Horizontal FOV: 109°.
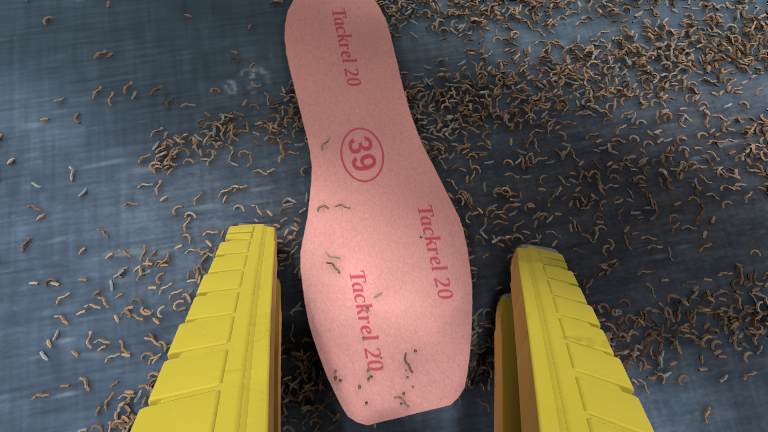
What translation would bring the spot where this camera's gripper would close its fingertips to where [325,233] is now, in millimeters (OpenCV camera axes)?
(-36, -19, 7)

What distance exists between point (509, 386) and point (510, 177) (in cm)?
11.3

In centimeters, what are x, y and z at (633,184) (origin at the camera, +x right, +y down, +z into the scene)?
(15.2, -1.9, 16.9)

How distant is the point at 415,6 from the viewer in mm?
182

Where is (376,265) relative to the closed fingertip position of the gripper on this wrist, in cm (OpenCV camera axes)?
(-0.8, -0.2, 0.5)

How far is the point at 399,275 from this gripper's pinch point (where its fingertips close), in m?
0.007

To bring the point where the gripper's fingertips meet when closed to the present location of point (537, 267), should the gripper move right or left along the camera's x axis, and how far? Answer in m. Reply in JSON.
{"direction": "right", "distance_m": 0.060}

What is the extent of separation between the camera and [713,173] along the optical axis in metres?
0.171

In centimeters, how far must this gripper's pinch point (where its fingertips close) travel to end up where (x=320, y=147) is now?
8.0

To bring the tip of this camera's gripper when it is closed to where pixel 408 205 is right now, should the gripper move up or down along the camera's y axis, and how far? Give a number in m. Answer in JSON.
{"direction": "up", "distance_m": 0.034}

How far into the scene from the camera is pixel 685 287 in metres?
0.160

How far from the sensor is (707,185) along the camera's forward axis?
0.557ft

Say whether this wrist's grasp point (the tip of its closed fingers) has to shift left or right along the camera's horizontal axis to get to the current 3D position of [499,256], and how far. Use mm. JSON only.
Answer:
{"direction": "right", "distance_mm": 63}

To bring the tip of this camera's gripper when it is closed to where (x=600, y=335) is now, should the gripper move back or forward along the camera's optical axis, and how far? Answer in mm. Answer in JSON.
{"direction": "back", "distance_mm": 62}

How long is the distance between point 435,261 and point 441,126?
3.24 inches

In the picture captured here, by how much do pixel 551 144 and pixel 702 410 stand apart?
0.168m

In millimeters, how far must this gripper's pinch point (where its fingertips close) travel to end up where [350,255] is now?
24

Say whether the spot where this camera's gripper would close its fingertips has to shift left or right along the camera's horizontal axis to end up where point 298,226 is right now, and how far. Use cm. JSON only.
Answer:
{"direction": "left", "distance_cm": 5.3}

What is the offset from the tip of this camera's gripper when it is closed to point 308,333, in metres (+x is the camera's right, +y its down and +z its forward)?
(-0.046, 0.036, 0.008)

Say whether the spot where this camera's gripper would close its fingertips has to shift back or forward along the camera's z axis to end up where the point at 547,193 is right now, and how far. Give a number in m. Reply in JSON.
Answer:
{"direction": "forward", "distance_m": 0.022}
